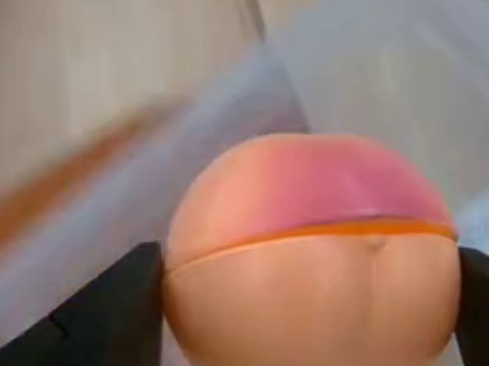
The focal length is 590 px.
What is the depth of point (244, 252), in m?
0.086
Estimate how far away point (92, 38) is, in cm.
26.5
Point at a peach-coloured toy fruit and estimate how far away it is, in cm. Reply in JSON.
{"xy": [312, 286], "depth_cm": 8.4}
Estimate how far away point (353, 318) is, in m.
0.085
